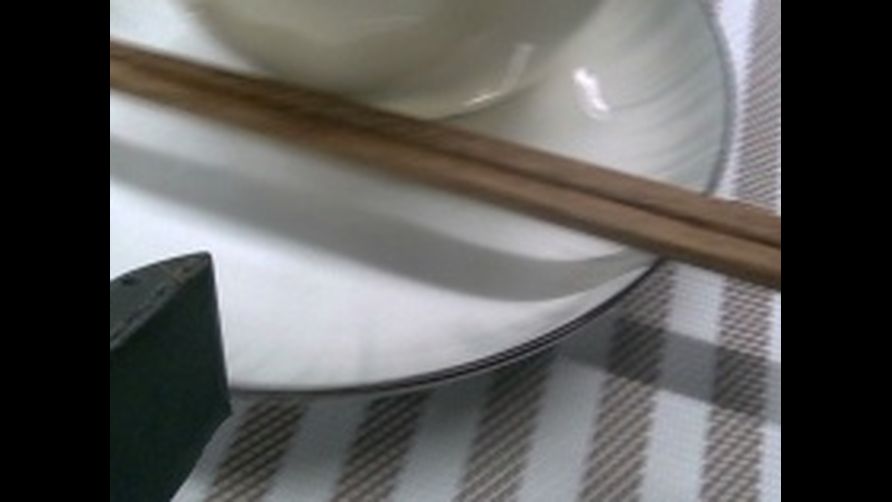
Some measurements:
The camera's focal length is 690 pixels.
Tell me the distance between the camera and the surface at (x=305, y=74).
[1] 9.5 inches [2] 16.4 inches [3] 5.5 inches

[3]

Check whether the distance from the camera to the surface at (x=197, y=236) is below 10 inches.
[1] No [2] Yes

[2]

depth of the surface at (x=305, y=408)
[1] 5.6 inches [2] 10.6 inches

[1]

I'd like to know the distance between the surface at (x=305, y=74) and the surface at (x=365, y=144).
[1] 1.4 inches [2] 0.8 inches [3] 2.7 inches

[2]

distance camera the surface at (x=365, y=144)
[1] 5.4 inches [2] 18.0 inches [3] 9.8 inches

[1]

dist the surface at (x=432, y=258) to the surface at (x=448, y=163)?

1.2 inches.

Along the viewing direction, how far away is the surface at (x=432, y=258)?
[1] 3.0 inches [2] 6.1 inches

[2]

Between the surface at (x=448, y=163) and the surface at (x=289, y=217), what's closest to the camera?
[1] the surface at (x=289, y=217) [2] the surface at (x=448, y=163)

[2]

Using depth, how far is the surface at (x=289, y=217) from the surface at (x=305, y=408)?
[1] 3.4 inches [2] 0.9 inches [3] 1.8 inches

[3]

